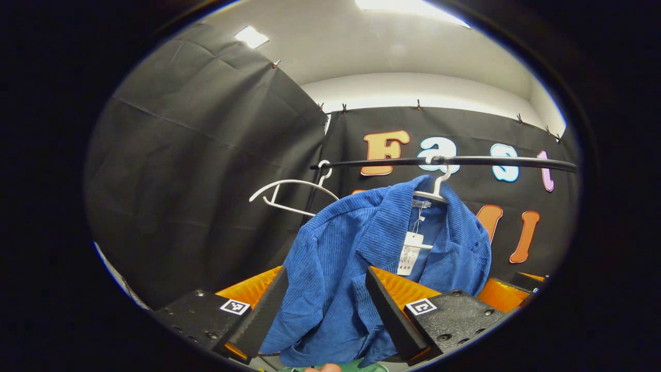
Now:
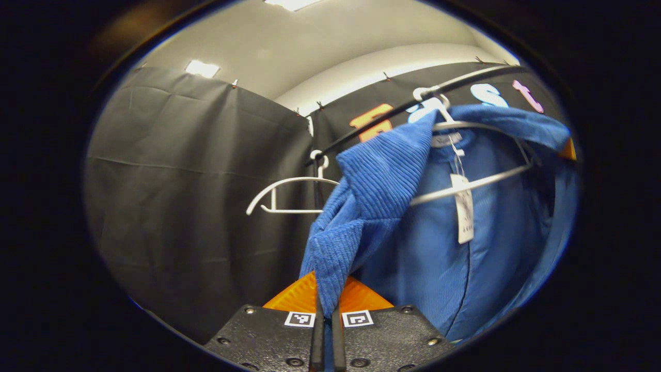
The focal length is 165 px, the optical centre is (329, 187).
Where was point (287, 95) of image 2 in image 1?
[317, 85]
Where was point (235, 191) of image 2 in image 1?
[237, 166]
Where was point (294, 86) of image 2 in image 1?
[327, 78]
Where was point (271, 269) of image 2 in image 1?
[242, 244]
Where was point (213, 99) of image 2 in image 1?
[250, 74]
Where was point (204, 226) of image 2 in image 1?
[199, 190]
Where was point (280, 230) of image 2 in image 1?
[264, 213]
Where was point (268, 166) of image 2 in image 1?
[275, 150]
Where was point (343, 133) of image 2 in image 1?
[355, 142]
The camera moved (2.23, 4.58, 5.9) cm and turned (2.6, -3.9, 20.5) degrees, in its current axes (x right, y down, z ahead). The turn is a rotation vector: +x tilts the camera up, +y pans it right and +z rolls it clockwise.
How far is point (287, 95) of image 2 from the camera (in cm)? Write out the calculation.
In image 1: (317, 85)
Lens distortion: too large to triangulate
Depth by eye ~ 198.8 cm
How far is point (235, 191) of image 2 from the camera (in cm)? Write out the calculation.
In image 1: (237, 166)
Lens distortion: too large to triangulate
Depth by eye ~ 56.8 cm
